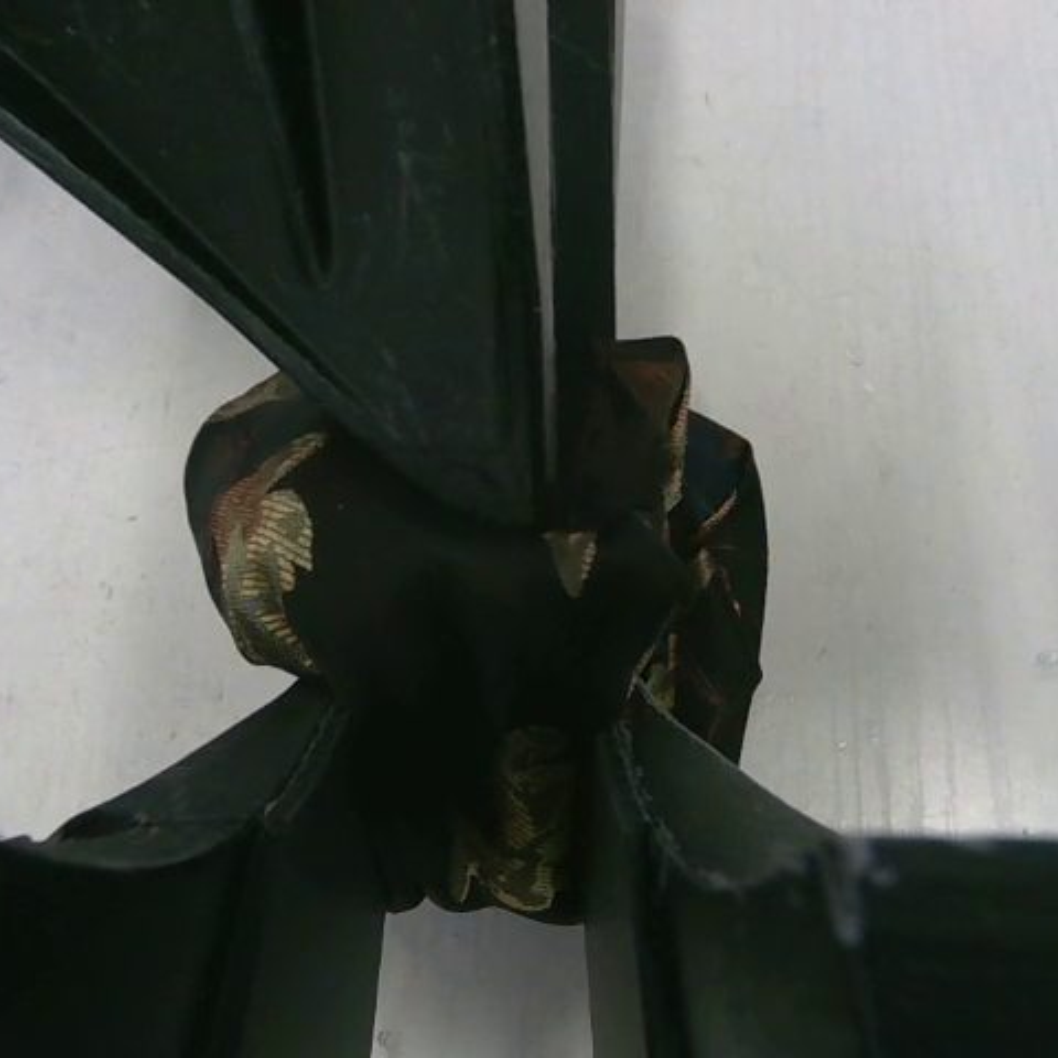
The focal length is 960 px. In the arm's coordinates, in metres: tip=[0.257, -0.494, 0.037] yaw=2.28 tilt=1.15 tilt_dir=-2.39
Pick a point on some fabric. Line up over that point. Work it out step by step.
Fabric: at (479, 629)
Spot straight below the gripper: (491, 649)
Gap right in the image ≈ 0.006 m
Gap up in the image ≈ -0.004 m
Image right, in the arm's axes = (cos(yaw), sin(yaw)) = (cos(2.28), sin(2.28)) = (-0.651, 0.759)
Image up, in the arm's axes = (-sin(yaw), cos(yaw)) = (-0.759, -0.651)
Move = gap right × image right + gap up × image up = 0.006 × (-0.651, 0.759) + (-0.004) × (-0.759, -0.651) = (-0.001, 0.007) m
New position = tip + move = (0.257, -0.494) + (-0.001, 0.007) = (0.256, -0.487) m
Distance to move = √((-0.001)² + 0.007²) = 0.007 m
Lined up already (within 0.02 m)? 0.007 < 0.02, so yes
